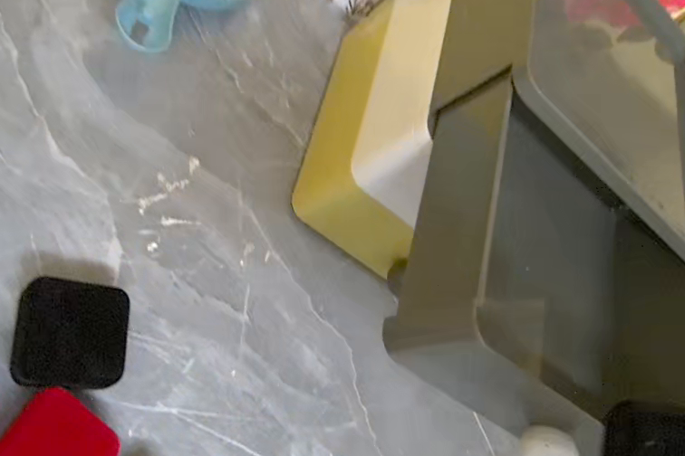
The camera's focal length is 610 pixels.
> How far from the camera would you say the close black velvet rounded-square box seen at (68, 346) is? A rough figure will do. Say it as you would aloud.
thirty-three centimetres
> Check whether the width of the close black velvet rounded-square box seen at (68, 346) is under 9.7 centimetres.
yes
